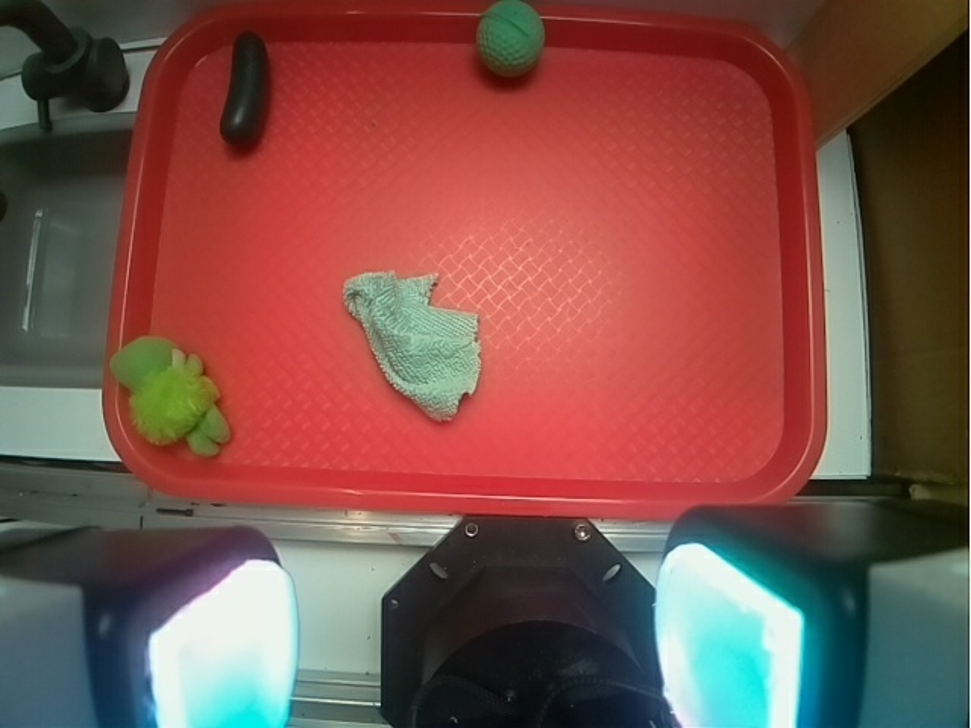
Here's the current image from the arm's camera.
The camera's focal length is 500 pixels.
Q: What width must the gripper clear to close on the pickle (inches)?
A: Just about 1.0in.
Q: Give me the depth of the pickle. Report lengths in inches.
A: 11.7in.
